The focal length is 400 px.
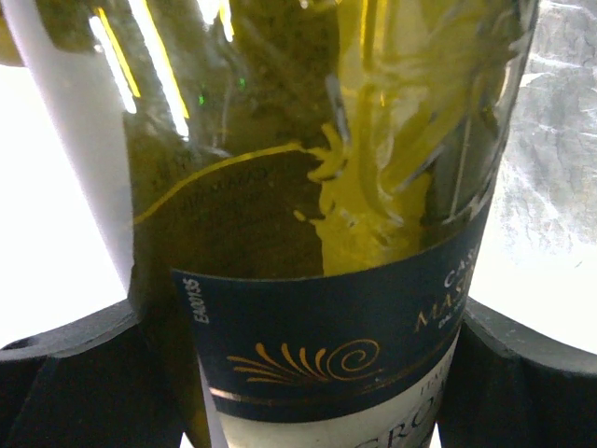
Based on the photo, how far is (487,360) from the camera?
0.086 m

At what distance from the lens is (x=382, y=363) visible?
2.45 inches

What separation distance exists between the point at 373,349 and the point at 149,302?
0.130 ft

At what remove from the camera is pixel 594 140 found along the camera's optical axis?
217 mm

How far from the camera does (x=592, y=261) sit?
0.760 feet

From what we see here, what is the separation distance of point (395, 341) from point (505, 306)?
0.261m

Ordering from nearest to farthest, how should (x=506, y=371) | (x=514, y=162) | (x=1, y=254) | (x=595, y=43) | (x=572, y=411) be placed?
(x=572, y=411) < (x=506, y=371) < (x=595, y=43) < (x=514, y=162) < (x=1, y=254)

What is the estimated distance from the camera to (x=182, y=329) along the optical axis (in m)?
0.068

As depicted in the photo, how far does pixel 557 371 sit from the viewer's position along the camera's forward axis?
0.061 meters

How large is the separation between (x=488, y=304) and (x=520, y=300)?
24 millimetres

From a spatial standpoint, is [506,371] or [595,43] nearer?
[506,371]

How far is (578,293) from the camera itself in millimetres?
242

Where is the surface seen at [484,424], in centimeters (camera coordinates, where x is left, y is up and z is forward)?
(-4.2, -4.5, 8.6)

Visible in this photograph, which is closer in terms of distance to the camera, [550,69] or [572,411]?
[572,411]

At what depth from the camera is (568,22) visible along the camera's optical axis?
213 mm

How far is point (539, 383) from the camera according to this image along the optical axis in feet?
0.215

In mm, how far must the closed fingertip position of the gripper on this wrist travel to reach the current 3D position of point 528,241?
183

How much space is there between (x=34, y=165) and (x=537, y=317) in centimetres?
63.6

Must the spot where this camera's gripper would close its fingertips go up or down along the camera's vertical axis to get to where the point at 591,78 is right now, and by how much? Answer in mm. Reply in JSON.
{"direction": "up", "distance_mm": 100}

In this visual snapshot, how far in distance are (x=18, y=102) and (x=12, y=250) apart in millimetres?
200

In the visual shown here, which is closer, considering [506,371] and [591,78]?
[506,371]

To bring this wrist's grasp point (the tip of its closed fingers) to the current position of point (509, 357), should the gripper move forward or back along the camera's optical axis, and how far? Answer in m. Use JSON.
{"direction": "back", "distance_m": 0.073}

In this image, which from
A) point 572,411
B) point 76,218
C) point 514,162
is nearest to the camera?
point 572,411

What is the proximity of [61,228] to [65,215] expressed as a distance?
0.020 meters

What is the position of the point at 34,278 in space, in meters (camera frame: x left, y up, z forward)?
(0.371, -0.078, 0.599)

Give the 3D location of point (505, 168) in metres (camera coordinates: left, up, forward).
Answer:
(-0.138, 0.037, 0.257)

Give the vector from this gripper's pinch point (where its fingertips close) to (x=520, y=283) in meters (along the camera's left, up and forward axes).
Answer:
(-0.148, -0.023, 0.118)
